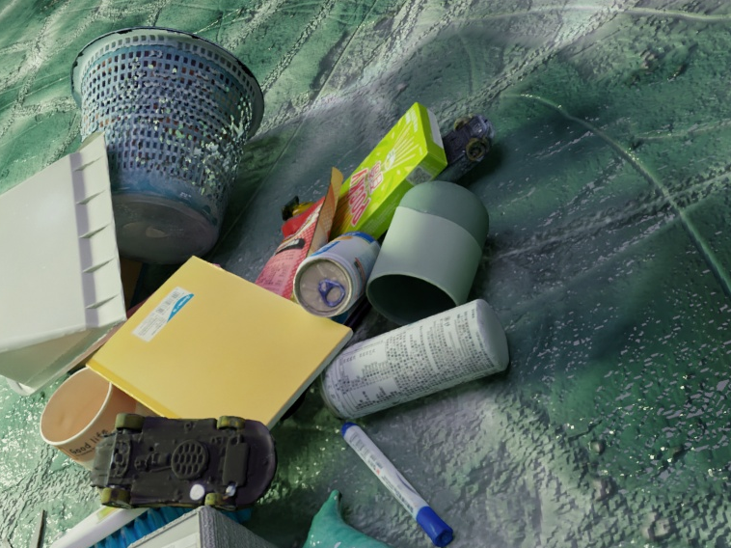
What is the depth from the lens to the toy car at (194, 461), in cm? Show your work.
Edge pixels: (93, 461), (276, 467)
Real span parallel to the image plane: about 13.6 cm
Apparent span = sqrt((276 - 93)^2 + (467 - 461)^2) = 183 px
Focal length: about 880 px
Distance from the camera = focal length * real span / apparent span = 880 * 13.6 / 183 = 65.4 cm
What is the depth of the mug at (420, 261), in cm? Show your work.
Edge pixels: (453, 183), (402, 324)
Real span parallel to the image plane: about 12.9 cm
Apparent span = sqrt((453 - 402)^2 + (324 - 183)^2) = 150 px
Distance from the camera = focal length * real span / apparent span = 880 * 12.9 / 150 = 75.7 cm
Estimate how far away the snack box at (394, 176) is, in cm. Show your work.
Edge pixels: (436, 119), (332, 237)
Real span parallel to the image plane: about 14.9 cm
Apparent span = sqrt((436 - 332)^2 + (237 - 119)^2) = 157 px
Distance from the camera = focal length * real span / apparent span = 880 * 14.9 / 157 = 83.5 cm
